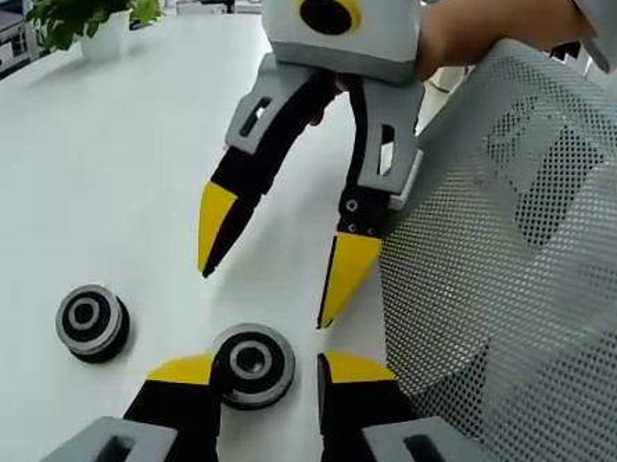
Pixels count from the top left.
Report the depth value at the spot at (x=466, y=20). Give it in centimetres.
About 16.2 cm

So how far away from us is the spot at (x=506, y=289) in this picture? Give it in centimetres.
About 14.2 cm

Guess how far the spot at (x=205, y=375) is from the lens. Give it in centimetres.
About 8.8 cm

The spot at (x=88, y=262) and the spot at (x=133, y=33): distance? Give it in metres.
About 1.160 m

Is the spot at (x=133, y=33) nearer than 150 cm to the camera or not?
Yes

